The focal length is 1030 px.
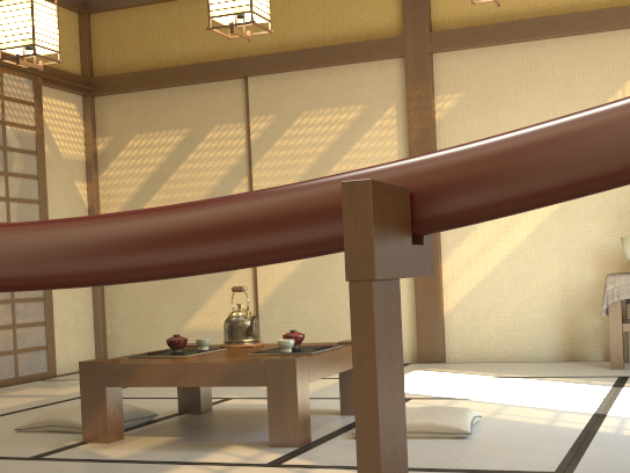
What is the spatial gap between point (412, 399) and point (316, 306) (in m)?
2.51

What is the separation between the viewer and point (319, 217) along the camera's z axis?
2.50 ft

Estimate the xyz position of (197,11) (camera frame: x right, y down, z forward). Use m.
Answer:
(-0.93, -1.76, 8.17)

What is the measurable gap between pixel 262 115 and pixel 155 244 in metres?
7.23

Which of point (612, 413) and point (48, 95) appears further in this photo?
point (48, 95)

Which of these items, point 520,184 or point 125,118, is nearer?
point 520,184

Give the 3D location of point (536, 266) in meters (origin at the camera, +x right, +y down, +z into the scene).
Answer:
(1.55, 0.21, 7.21)

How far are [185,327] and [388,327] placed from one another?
7626mm

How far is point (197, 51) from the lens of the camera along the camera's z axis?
816cm

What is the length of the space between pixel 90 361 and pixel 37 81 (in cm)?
390

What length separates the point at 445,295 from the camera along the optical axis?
24.4 feet

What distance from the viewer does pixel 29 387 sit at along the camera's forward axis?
6.86 metres

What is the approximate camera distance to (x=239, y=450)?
398cm

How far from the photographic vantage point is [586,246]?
7100mm

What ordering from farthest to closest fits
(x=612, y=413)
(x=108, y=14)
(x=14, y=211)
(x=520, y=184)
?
(x=108, y=14) → (x=14, y=211) → (x=612, y=413) → (x=520, y=184)

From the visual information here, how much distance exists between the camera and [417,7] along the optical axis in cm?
747

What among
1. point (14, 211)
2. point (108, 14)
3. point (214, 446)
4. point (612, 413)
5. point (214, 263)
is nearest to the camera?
point (214, 263)

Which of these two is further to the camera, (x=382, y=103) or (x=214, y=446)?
(x=382, y=103)

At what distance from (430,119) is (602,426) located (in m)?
3.61

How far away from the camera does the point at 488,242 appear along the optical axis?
24.1ft

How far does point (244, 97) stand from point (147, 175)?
1040 mm

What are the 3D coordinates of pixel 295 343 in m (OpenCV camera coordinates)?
(-0.09, 0.48, 4.56)

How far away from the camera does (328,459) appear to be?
3701 millimetres
